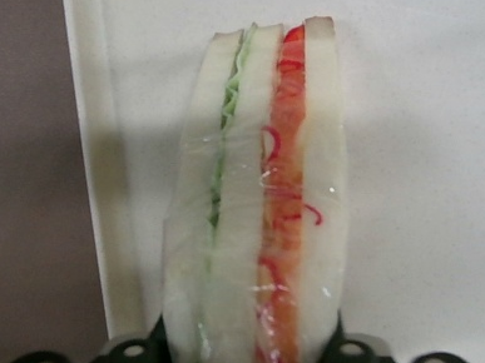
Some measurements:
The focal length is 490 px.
Sideways and up-down adjustment to point the claw at the sandwich @ x=261, y=247? Round it.
Answer: right: 0 cm, then up: 4 cm
